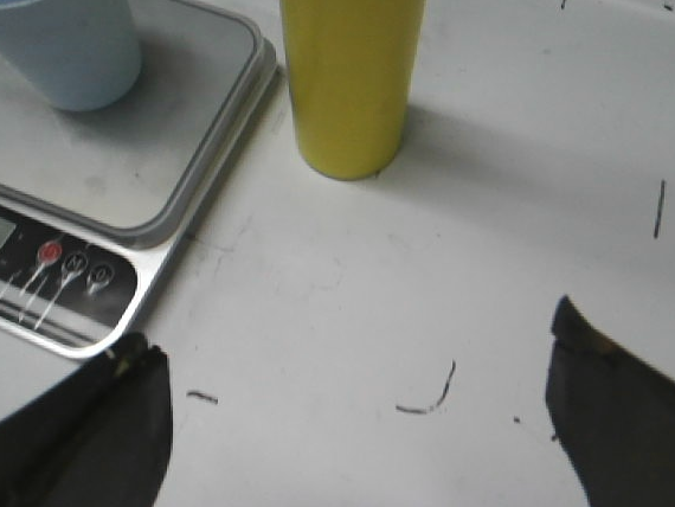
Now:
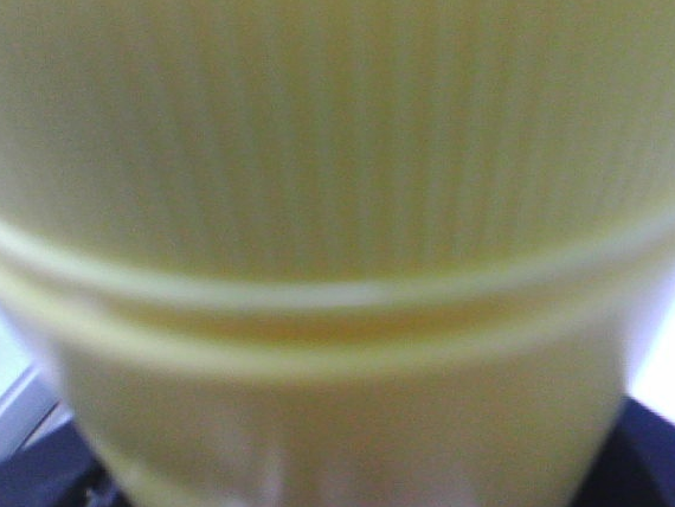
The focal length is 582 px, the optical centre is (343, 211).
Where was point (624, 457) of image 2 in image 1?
on the gripper
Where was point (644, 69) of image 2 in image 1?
out of view
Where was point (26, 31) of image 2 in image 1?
out of view
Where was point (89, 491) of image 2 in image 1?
on the gripper
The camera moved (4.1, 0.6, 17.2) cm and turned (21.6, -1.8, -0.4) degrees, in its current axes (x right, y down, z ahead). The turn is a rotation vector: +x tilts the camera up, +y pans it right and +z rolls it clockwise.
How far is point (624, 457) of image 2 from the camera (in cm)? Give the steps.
In image 1: it moves with the camera, so can't triangulate
Estimated depth ≈ 6.8 cm
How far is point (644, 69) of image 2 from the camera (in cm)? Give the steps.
In image 1: out of view, so can't triangulate
Estimated depth ≈ 12.5 cm
